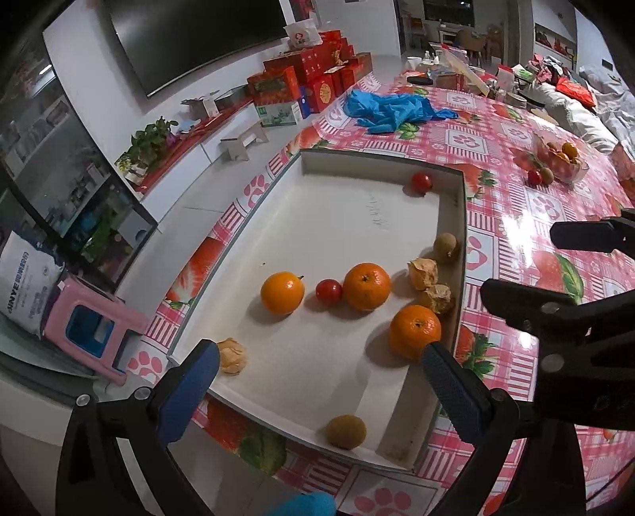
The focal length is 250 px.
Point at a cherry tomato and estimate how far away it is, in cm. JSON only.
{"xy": [329, 289], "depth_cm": 19.5}
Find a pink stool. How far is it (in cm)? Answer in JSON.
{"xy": [111, 321], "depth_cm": 74.0}
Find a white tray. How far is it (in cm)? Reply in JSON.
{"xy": [336, 210], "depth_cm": 26.7}
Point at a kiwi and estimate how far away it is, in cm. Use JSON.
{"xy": [345, 430], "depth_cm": 13.5}
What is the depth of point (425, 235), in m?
0.23
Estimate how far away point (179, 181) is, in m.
1.26
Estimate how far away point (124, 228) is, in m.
1.02
